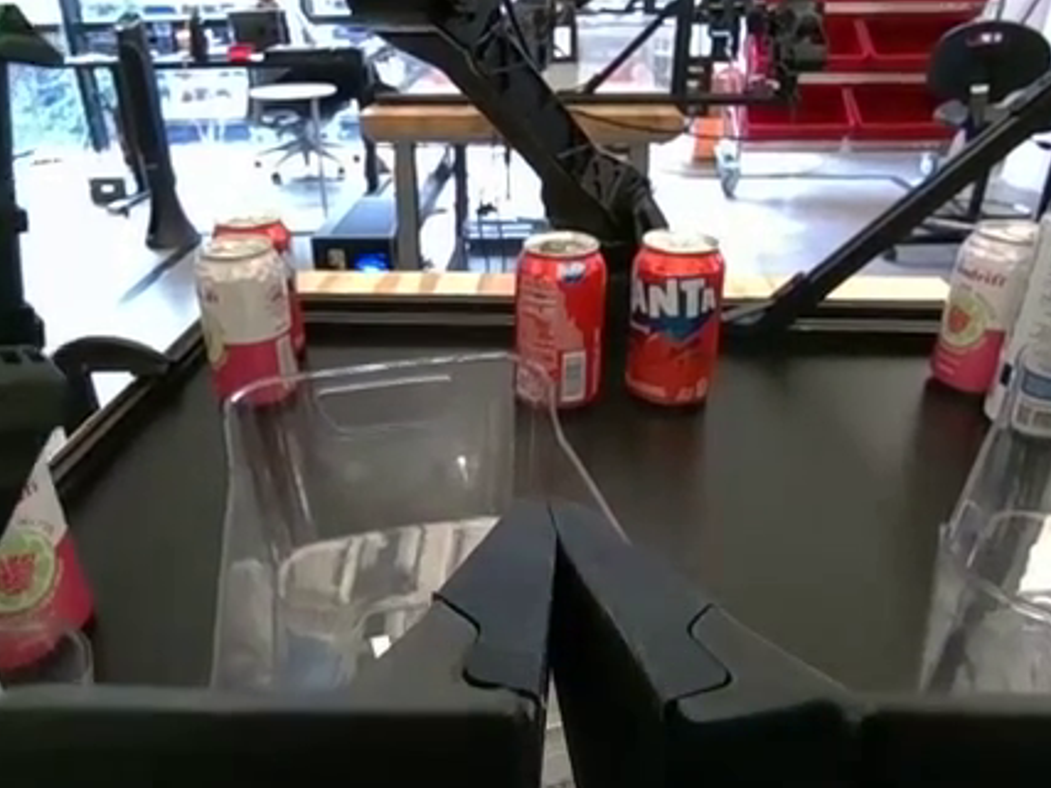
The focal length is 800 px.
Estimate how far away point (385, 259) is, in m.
2.233
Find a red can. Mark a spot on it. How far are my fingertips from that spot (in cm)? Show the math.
Where the fingertips would meet: at (549, 544), depth ≈ 11.0 cm
Red can: at (678, 269), depth ≈ 56.0 cm
Forward = object depth − fingertip depth = 56.0 − 11.0 = 45.0 cm
Right of the fingertips ≈ 13.2 cm
Down from the fingertips ≈ -11.4 cm
Straight-line distance = √(forward² + right² + down²) = √(45.0² + 13.2² + (-11.4)²) = 48.3 cm
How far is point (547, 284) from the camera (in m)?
0.563
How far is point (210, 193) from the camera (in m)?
3.739
